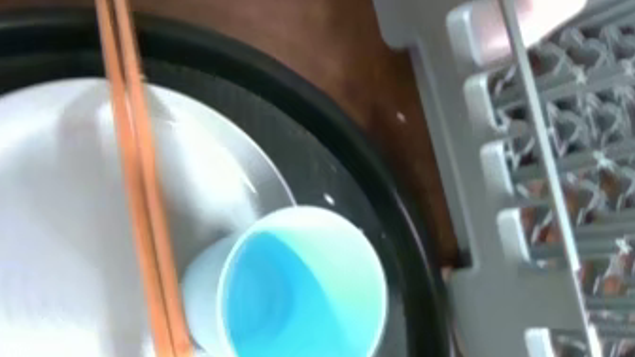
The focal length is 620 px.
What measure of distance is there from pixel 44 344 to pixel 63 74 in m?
0.13

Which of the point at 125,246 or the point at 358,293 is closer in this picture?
the point at 358,293

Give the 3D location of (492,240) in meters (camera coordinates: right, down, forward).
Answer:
(0.104, 0.037, 0.355)

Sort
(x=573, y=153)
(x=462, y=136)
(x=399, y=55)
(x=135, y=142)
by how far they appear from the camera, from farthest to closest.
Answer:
(x=573, y=153) > (x=399, y=55) > (x=462, y=136) > (x=135, y=142)

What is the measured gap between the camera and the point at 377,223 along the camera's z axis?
378 mm

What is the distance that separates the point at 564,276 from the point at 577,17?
23.6 cm

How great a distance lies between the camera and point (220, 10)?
36.0cm

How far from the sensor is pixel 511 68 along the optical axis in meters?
0.34

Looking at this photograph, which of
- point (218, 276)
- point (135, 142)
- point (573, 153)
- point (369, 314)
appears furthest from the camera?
point (573, 153)

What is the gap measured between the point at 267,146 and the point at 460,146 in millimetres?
116

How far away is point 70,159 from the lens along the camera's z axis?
1.001 ft

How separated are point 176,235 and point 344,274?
9.1 cm

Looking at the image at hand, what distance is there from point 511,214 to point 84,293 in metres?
0.23

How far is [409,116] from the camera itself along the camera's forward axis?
410 mm

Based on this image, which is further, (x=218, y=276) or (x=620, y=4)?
(x=620, y=4)

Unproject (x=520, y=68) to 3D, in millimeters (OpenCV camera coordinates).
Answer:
(110, -59, 320)

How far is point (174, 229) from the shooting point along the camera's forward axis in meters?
0.32

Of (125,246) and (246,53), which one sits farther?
(246,53)

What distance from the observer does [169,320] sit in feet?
0.94

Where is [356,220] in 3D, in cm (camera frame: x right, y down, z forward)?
(2.4, 2.5, 37.2)

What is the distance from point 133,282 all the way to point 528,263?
213 millimetres

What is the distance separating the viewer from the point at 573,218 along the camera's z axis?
449 millimetres

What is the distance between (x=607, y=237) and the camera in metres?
0.41
